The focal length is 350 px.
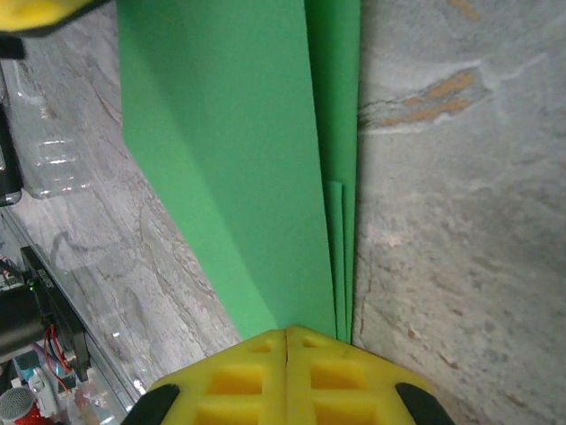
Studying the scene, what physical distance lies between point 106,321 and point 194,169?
0.616 ft

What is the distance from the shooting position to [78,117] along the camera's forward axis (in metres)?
0.18

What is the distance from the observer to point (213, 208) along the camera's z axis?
0.11 metres

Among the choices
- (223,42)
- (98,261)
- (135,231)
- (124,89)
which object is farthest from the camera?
(98,261)

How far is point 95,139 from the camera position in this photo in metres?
0.17

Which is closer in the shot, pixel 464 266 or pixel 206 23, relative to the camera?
pixel 464 266

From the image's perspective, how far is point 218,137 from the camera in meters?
0.10

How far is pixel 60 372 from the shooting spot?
38.3 centimetres

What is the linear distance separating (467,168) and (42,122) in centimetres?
27.2

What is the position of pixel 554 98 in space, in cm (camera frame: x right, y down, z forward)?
(3.5, -1.5, 4.4)

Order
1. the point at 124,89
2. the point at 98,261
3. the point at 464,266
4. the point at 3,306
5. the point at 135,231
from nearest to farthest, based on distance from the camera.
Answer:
the point at 464,266
the point at 124,89
the point at 135,231
the point at 98,261
the point at 3,306

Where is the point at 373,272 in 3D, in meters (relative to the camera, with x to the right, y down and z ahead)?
(0.018, 0.012, 0.071)

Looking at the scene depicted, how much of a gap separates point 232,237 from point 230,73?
0.04m

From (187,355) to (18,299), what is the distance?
0.986ft

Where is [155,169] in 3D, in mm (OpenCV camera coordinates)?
(-47, -16, 130)

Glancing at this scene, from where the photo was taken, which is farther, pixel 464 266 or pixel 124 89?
pixel 124 89

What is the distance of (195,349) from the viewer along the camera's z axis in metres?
0.14

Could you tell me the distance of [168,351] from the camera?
0.552 feet

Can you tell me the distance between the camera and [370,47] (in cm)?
6.0

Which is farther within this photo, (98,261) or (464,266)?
(98,261)

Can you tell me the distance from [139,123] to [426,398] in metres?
0.12

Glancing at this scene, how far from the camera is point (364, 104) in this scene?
0.06 metres

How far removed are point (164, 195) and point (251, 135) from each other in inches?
2.29
